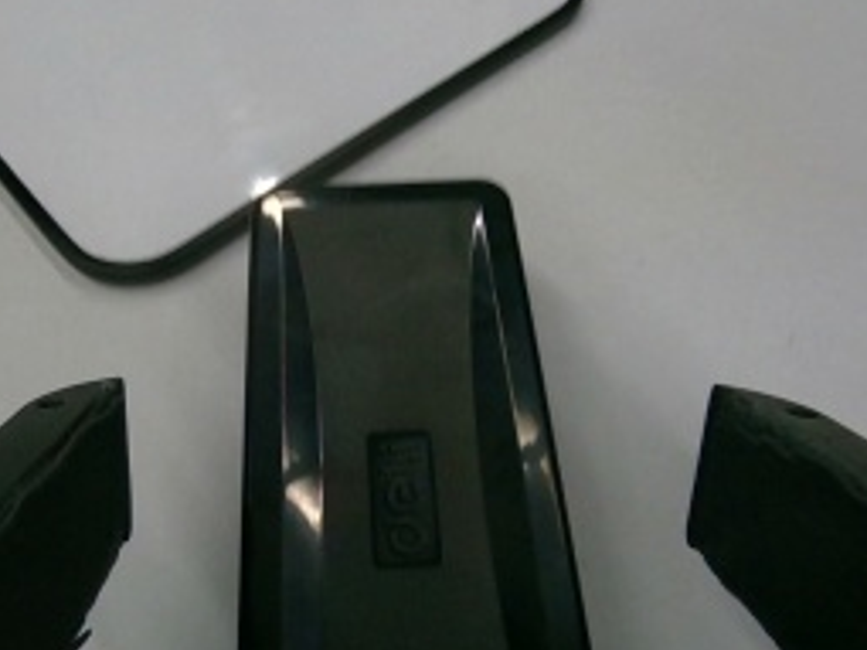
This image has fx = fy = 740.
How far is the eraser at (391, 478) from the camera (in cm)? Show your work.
True size ≈ 4.7 cm
Opposite edges: (246, 478), (559, 478)
Size in pixels = 559 − 246 = 313 px
Distance from the camera = focal length × true size ÷ size in pixels = 740 × 4.7 ÷ 313 = 11.1 cm
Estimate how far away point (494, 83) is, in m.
0.187
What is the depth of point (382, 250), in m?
0.131
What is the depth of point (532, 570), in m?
0.105
